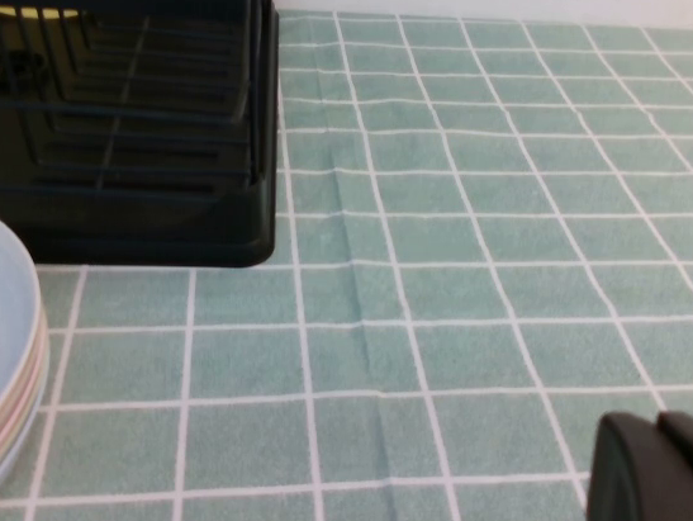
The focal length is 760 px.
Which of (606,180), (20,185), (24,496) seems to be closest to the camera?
(24,496)

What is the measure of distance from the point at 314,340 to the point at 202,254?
2.84 inches

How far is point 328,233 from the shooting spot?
1.338 ft

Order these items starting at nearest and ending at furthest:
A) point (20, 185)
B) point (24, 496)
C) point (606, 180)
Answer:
point (24, 496) < point (20, 185) < point (606, 180)

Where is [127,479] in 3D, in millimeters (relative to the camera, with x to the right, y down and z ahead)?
(-82, 83, 290)

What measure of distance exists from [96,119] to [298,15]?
0.22m

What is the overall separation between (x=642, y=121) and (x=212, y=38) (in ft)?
1.00

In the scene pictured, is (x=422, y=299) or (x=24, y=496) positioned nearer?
(x=24, y=496)

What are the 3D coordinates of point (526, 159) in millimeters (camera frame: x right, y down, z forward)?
(113, -64, 481)

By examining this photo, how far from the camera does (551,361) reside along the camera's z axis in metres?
0.36

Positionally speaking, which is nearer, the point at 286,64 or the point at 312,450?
the point at 312,450

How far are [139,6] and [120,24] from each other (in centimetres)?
25.9

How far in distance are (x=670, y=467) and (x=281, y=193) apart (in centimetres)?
34.8

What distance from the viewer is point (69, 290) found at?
1.171 feet

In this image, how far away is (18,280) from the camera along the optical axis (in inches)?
11.68

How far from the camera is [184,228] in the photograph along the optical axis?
364 millimetres

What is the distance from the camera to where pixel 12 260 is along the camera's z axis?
0.982 feet

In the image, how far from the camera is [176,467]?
295mm

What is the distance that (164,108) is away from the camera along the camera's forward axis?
473mm

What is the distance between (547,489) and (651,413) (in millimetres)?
68

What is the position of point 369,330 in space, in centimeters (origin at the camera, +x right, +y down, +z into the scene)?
(1.1, 3.3, 35.9)

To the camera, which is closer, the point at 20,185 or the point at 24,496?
the point at 24,496

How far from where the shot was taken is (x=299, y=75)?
534 millimetres
